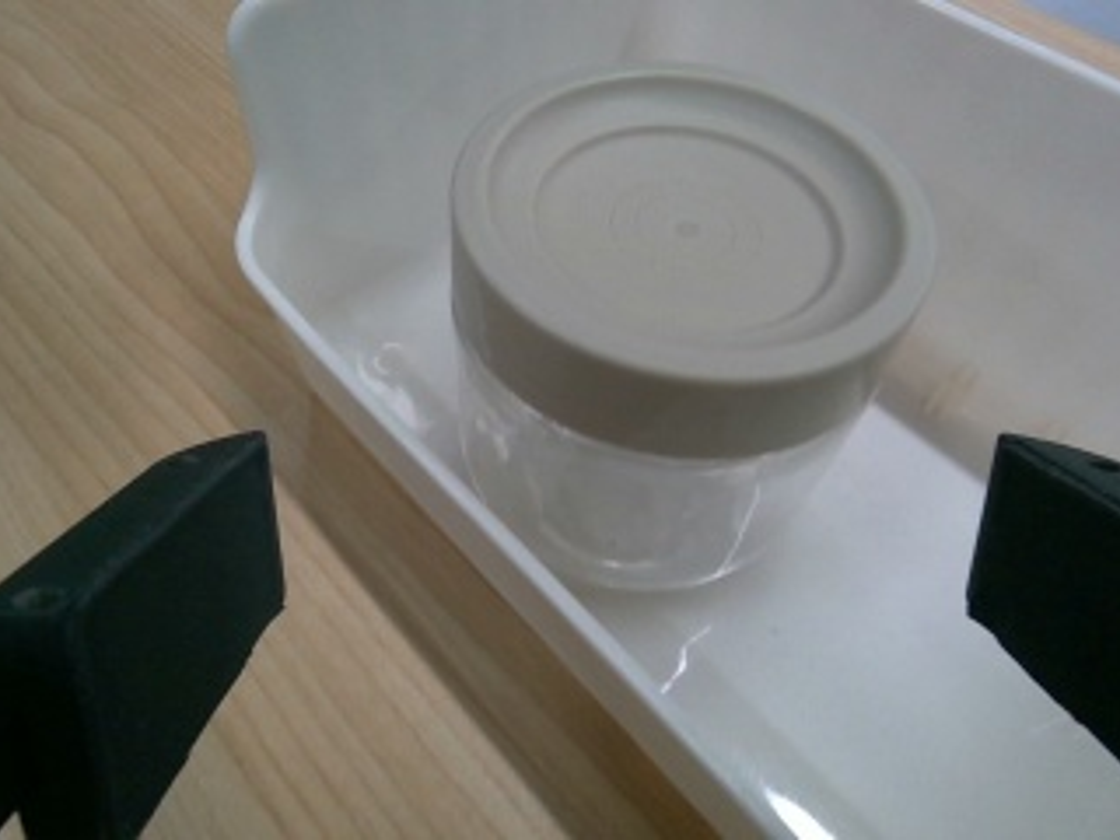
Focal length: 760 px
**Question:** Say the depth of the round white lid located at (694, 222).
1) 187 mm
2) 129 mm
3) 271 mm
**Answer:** 2

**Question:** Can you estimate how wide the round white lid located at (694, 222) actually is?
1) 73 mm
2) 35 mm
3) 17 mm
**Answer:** 1

